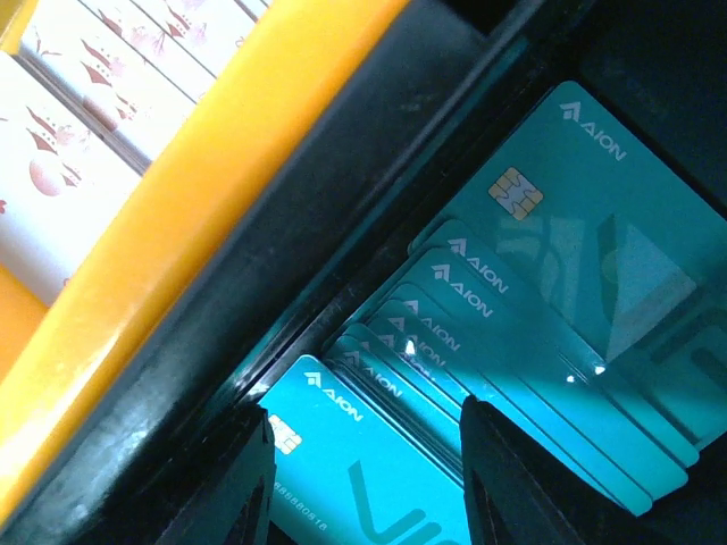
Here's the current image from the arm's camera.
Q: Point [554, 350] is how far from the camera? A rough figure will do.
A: ~0.11 metres
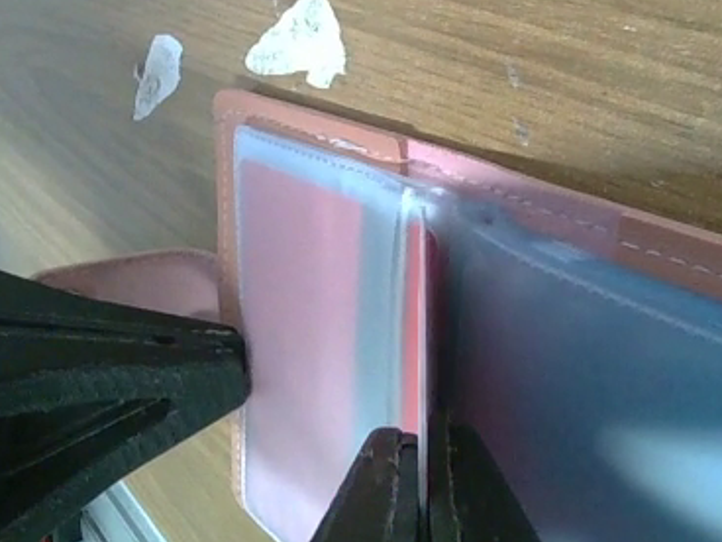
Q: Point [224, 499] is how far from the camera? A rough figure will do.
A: ~0.22 metres
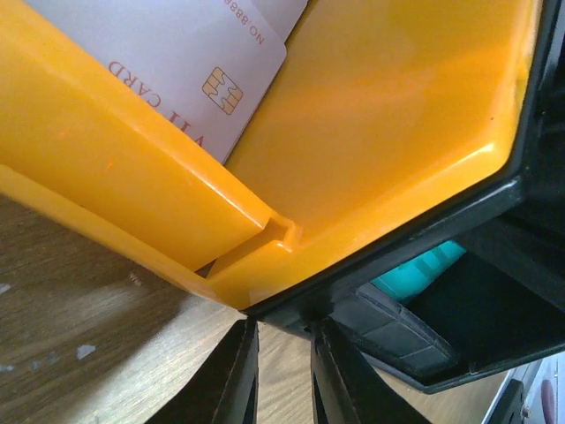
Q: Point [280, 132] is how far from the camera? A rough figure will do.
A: ~0.09 metres
